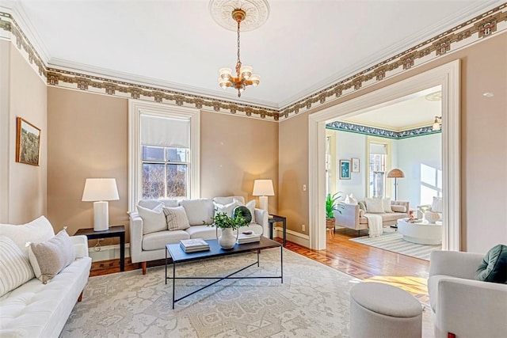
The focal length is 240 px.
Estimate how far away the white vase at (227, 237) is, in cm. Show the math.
Edges: (227, 227), (227, 249)
True size ≈ 24.6 cm
Apparent size = 249 - 227 = 22 px
Distance = focal length × true size / apparent size = 240 × 24.6 / 22 = 268.4 cm
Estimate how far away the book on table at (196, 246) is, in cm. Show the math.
Edges: (180, 247), (208, 244)
True size ≈ 32.3 cm
Apparent size = √((208 - 180)² + (247 - 244)²) = 28 px
Distance = focal length × true size / apparent size = 240 × 32.3 / 28 = 276.9 cm
